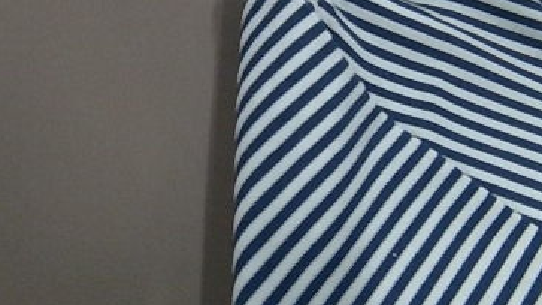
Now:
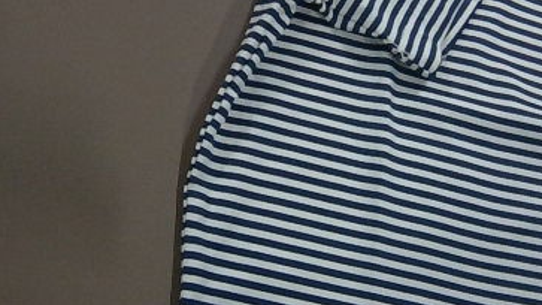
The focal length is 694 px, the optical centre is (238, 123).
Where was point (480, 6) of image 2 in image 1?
out of view
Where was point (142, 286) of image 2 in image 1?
out of view
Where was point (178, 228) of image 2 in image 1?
out of view
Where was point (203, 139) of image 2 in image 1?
out of view
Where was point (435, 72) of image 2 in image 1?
out of view
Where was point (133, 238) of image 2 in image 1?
out of view
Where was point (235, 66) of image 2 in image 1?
out of view
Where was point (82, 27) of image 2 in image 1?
out of view
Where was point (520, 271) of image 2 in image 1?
out of view
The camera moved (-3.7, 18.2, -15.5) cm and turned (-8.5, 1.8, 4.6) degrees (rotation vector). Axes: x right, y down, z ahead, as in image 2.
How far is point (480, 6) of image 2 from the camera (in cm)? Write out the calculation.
Match in image 1: out of view, so can't triangulate
Estimated depth: about 34.2 cm
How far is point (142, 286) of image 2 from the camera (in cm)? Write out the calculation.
Match in image 1: out of view, so can't triangulate
Estimated depth: about 28.4 cm
